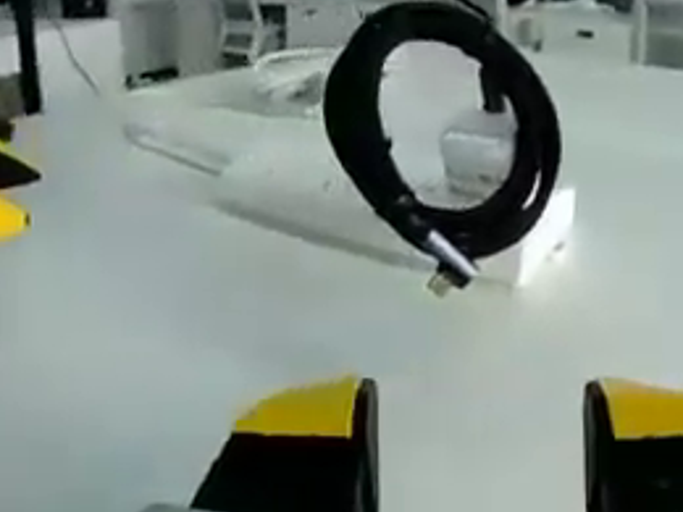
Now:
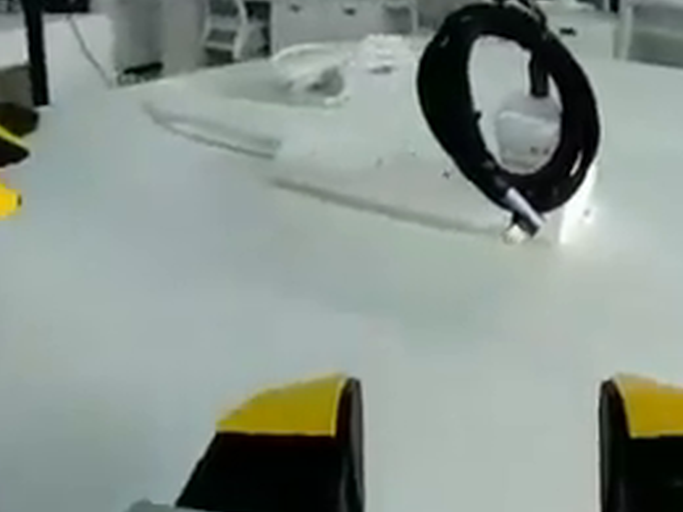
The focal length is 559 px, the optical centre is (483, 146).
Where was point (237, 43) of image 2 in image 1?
[253, 47]
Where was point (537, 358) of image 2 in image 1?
[461, 430]
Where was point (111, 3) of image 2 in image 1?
[125, 9]
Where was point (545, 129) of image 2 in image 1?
[496, 152]
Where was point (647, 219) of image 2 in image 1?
[631, 249]
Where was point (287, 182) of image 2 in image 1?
[237, 203]
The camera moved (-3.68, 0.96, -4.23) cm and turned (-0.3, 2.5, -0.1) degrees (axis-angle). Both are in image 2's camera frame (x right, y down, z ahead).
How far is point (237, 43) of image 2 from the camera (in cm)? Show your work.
Match in image 1: (253, 47)
Lens distortion: too large to triangulate
Estimated depth ≈ 314.9 cm
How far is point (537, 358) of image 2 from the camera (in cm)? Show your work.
Match in image 1: (461, 430)
Lens distortion: too large to triangulate
Estimated depth ≈ 21.4 cm
